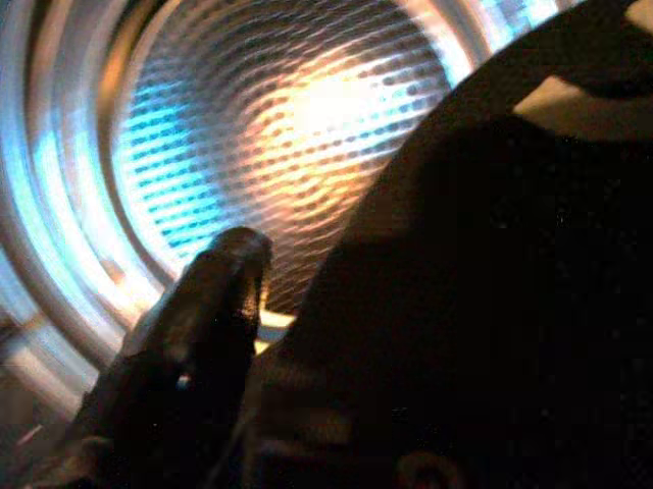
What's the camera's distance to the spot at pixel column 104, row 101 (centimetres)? Somewhere near 39.1 centimetres.
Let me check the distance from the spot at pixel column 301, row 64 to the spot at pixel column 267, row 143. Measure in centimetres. 7.5 centimetres
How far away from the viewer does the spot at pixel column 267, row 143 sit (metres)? It's 0.385 metres away.
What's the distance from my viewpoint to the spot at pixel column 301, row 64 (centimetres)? It's 36.4 centimetres away.
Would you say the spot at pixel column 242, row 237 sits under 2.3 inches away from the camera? Nope
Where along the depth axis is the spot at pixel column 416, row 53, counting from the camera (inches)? Around 13.9 inches.
